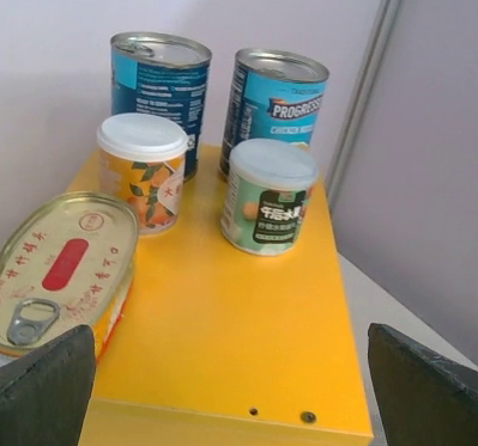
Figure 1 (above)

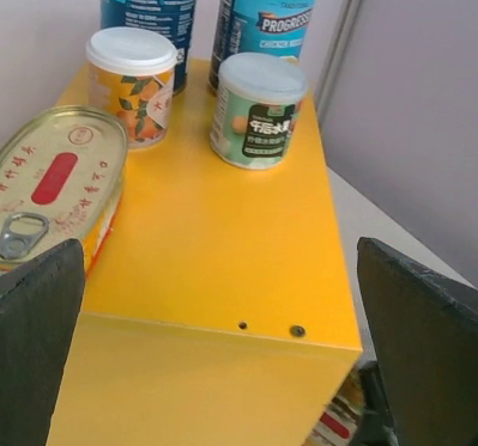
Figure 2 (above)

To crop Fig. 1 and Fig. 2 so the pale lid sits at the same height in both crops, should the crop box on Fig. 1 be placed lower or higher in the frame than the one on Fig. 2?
Lower.
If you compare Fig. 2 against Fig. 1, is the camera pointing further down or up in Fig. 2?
Down.
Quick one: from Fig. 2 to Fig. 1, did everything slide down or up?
Down.
